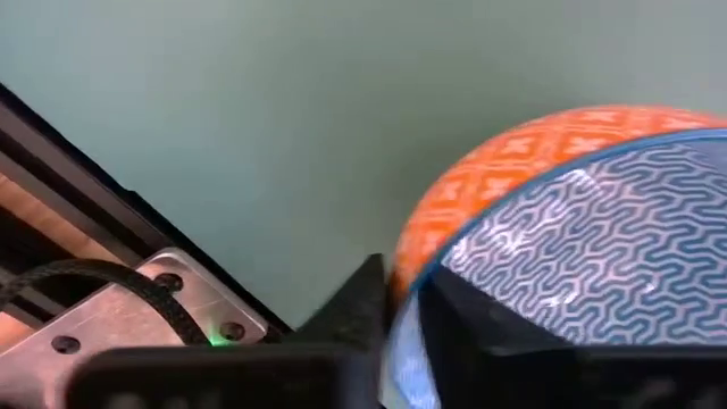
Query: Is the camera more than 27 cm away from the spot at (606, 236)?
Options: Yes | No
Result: No
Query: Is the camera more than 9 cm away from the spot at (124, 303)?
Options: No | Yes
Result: Yes
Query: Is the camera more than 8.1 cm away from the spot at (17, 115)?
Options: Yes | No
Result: Yes
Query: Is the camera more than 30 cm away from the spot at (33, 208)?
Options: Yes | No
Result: No
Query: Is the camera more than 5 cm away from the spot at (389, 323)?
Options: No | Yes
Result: Yes
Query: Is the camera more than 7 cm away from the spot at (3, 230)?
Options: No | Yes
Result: Yes
